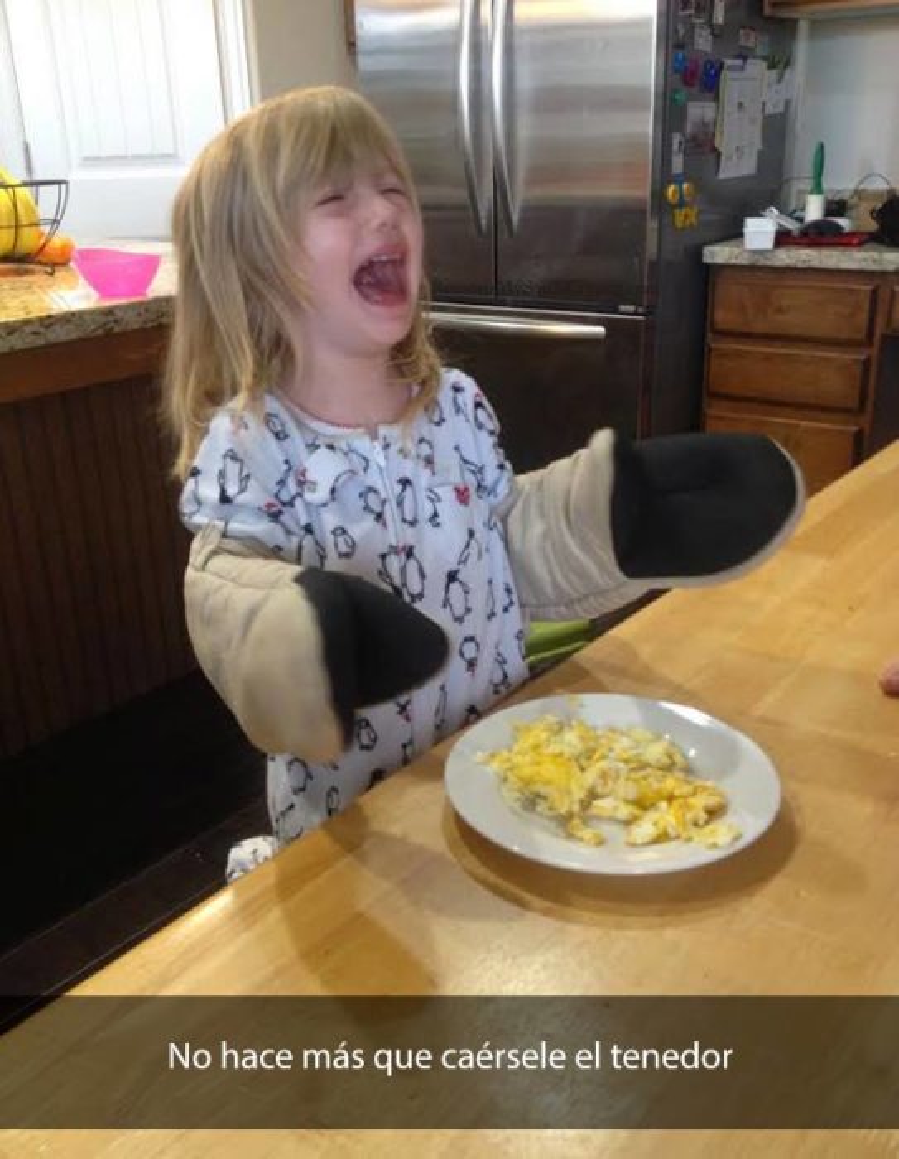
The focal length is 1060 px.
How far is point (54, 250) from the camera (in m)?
2.09
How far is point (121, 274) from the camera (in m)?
1.75
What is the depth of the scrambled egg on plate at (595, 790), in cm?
69.9
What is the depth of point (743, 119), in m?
2.79
